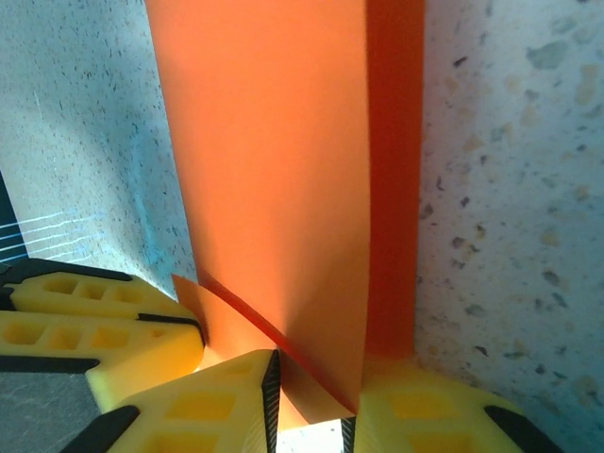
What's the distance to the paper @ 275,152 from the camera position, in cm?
9 cm, roughly.
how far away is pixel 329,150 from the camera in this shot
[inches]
Maybe 3 in.
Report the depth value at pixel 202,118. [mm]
Somewhere near 110 mm.
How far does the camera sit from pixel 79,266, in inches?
Somewhere near 6 in.
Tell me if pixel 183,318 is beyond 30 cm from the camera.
No
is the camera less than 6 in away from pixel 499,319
Yes
